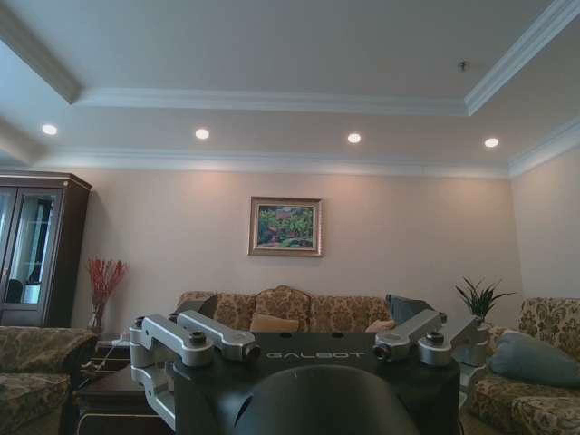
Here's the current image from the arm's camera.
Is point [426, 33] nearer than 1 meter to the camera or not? No.
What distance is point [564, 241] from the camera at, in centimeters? Around 330.0 centimeters.
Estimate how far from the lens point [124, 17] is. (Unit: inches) Around 90.0 inches.
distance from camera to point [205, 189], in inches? Around 157.4 inches.
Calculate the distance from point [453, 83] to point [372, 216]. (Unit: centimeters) Around 157.7 centimeters.
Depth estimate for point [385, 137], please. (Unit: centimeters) Around 359.5 centimeters.
